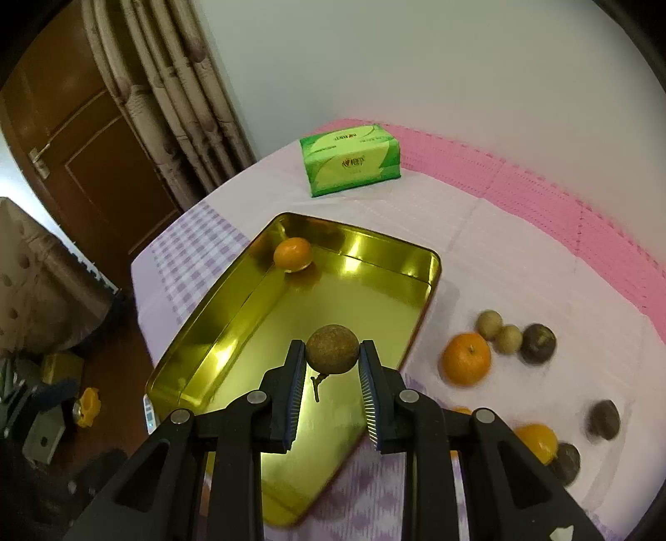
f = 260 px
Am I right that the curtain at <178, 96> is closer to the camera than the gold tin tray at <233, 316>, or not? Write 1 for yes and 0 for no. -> 0
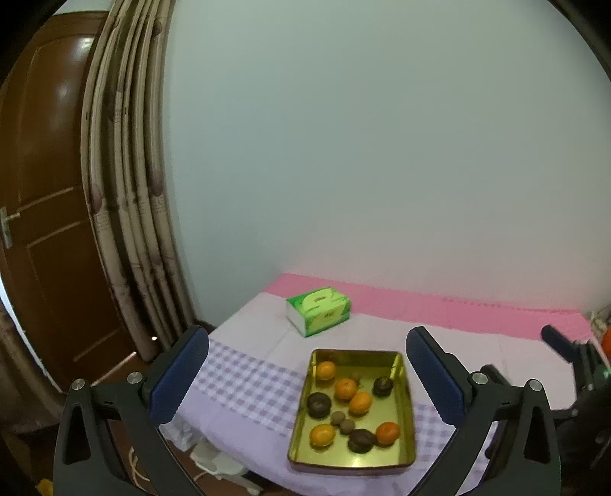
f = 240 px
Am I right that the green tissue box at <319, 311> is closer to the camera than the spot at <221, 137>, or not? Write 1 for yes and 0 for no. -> 1
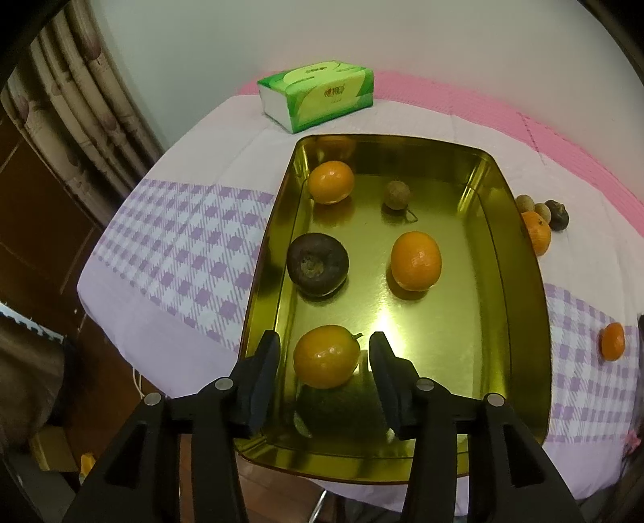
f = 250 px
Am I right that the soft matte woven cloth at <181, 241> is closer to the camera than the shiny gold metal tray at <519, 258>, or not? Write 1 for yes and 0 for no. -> 0
